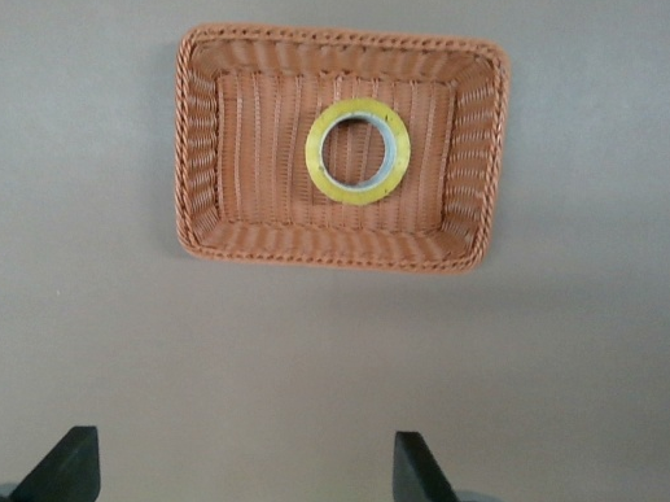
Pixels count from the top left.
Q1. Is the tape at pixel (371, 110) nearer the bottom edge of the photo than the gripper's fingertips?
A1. no

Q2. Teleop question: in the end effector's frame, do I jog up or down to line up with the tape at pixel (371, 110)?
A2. up

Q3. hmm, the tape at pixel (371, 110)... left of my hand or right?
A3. right

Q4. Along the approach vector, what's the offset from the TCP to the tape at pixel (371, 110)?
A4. approx. 38.6 cm

